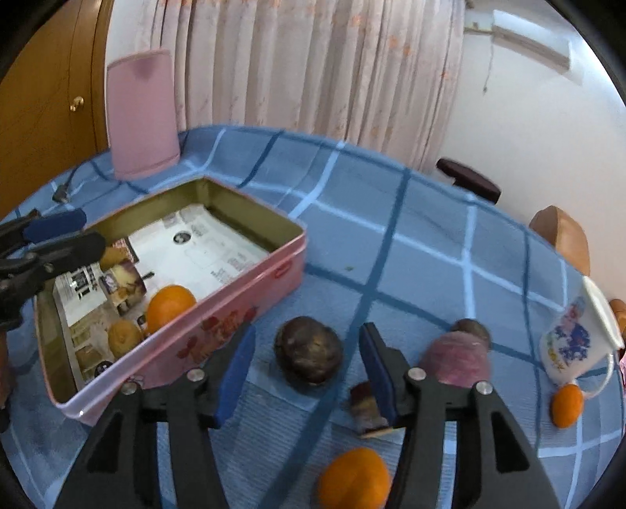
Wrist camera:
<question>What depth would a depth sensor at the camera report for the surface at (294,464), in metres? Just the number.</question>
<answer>0.10</answer>
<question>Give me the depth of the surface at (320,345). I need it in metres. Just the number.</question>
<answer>0.13</answer>
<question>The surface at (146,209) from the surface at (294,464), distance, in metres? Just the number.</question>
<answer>0.24</answer>
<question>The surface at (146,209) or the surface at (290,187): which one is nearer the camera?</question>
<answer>surface at (146,209)</answer>
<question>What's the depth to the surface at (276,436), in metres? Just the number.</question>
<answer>0.11</answer>
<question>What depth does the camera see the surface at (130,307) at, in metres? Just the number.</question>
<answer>0.13</answer>
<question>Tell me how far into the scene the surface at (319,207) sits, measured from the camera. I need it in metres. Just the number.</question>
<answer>0.28</answer>
